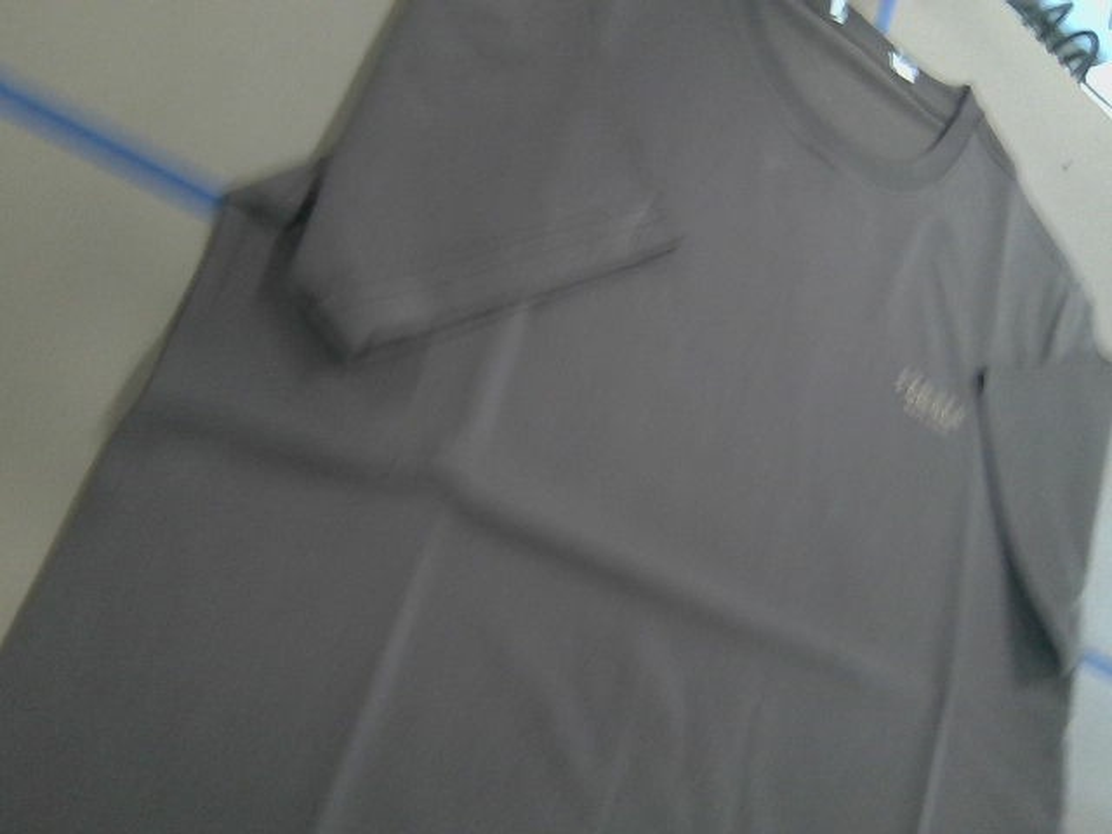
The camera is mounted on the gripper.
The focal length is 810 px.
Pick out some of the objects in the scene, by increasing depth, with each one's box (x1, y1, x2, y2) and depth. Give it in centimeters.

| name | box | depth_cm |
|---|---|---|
| blue tape strip | [0, 70, 222, 215] | 24.8 |
| gray t-shirt | [0, 0, 1112, 834] | 34.1 |
| blue tape strip | [1082, 648, 1112, 679] | 48.2 |

